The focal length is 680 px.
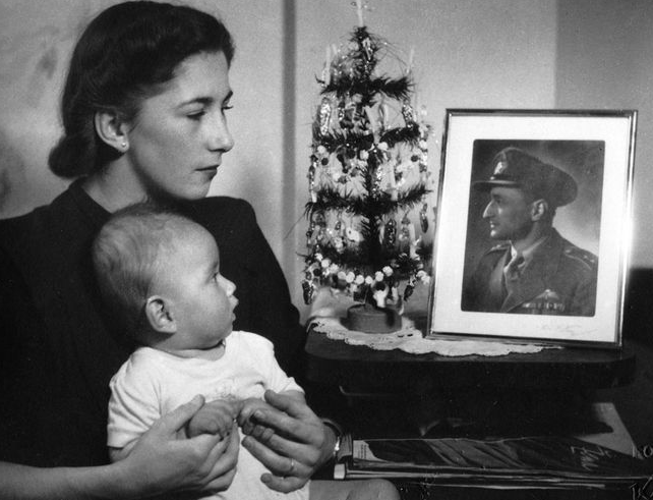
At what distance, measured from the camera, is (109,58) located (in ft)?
3.28

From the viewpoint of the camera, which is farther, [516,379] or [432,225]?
[432,225]

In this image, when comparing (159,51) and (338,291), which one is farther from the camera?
(338,291)

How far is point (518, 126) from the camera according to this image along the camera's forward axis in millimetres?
1134

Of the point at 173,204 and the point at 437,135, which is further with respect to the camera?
the point at 437,135

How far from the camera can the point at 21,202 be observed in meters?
1.05

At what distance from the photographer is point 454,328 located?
1.14 meters

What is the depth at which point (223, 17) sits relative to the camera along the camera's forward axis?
1063 mm

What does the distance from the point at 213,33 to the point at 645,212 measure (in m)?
0.76

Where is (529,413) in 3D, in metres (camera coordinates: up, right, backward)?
(-0.27, 0.34, -1.14)

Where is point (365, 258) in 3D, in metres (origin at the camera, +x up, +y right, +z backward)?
(-0.01, 0.07, -1.16)

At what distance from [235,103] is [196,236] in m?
0.27

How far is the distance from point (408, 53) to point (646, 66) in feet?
1.29

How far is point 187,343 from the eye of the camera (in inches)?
36.6

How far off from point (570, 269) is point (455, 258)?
183 millimetres

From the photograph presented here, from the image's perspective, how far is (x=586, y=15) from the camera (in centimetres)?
114

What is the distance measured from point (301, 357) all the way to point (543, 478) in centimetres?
42

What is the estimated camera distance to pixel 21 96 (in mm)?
1034

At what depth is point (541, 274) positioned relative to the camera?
1118 millimetres

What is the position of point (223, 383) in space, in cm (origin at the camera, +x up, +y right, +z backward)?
(-19, -14, -95)

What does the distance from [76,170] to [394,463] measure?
65 centimetres
